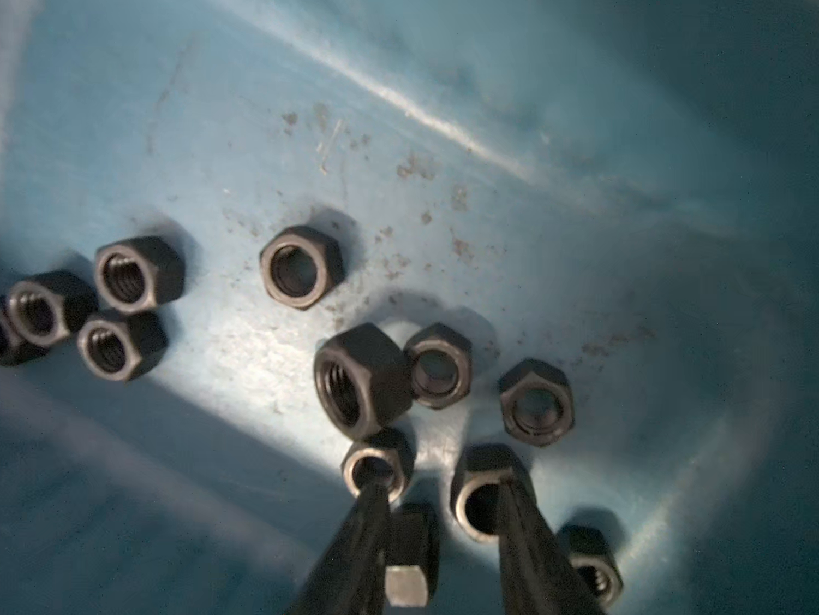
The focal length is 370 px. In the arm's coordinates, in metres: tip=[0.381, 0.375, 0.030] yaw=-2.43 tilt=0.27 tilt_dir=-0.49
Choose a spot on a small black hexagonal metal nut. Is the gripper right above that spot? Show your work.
Small black hexagonal metal nut: pixel (533, 385)
Going straight down, the gripper lands at: (443, 486)
Error right in the picture: about 0.022 m
Error up in the picture: about 0.032 m
Picture right, in the arm's axes = (cos(yaw), sin(yaw)) = (cos(-2.43), sin(-2.43)) = (-0.757, -0.653)
Picture up, in the arm's axes = (-sin(yaw), cos(yaw)) = (0.653, -0.757)
Move = error right * picture right + error up * picture up = 0.022 * (-0.757, -0.653) + 0.032 * (0.653, -0.757) = (0.004, -0.039) m
Goal = tip + move = (0.381, 0.375) + (0.004, -0.039) = (0.385, 0.336) m
Distance to move = sqrt(0.004^2 + (-0.039)^2) = 0.039 m
Lined up (within 0.02 m)? 0.039 >= 0.02, so no
